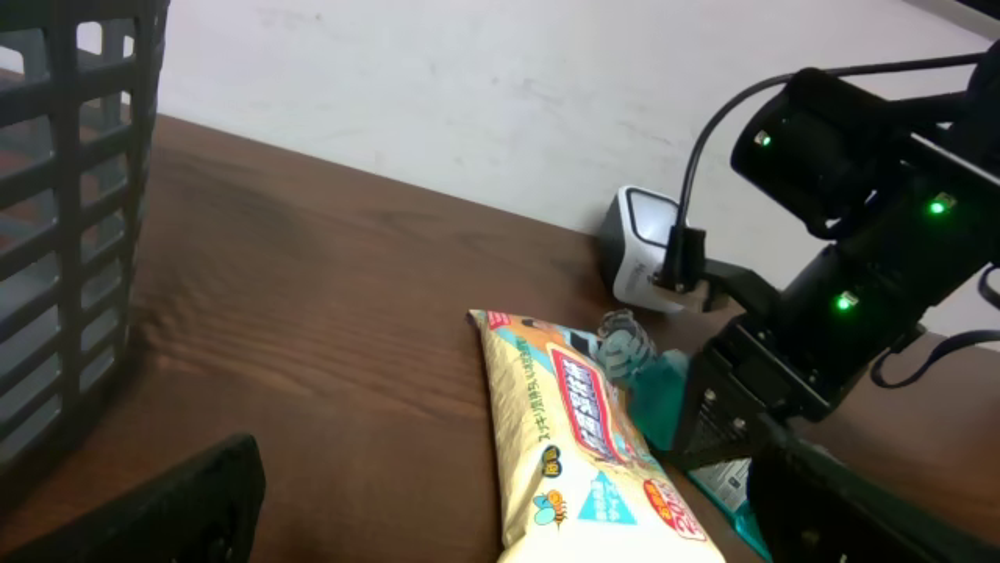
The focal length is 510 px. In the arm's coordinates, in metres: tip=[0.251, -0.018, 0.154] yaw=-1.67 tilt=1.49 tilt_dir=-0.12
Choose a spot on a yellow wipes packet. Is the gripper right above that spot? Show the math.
Yellow wipes packet: at (591, 505)
Spot straight below the gripper: below the image
Gap right in the image ≈ 0.091 m
Gap up in the image ≈ 0.095 m
Image right, in the arm's axes = (cos(yaw), sin(yaw)) = (cos(-1.67), sin(-1.67)) = (-0.099, -0.995)
Image up, in the arm's axes = (-sin(yaw), cos(yaw)) = (0.995, -0.099)
Move = gap right × image right + gap up × image up = 0.091 × (-0.099, -0.995) + 0.095 × (0.995, -0.099) = (0.086, -0.100) m
Goal = tip + move = (0.251, -0.018) + (0.086, -0.100) = (0.337, -0.118) m
Distance to move = √(0.086² + (-0.100)²) = 0.132 m
Lined up (within 0.02 m)? 0.132 ≥ 0.02, so no
